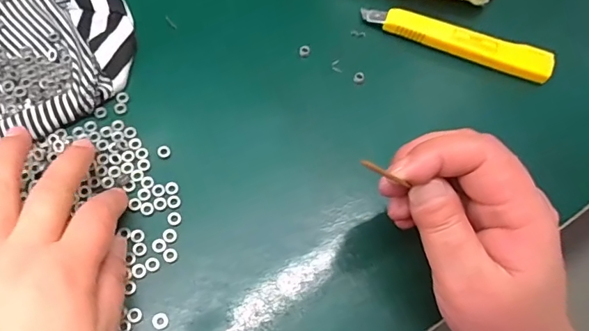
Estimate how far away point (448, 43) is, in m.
0.30
